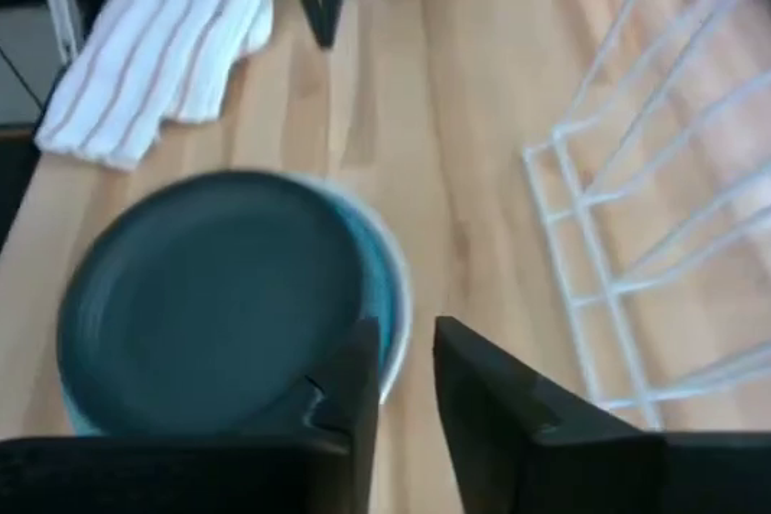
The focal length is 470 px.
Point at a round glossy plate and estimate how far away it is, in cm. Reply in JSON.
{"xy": [212, 301], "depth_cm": 31.8}
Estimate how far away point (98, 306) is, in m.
0.307
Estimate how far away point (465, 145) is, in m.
0.410
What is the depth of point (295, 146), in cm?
42.3
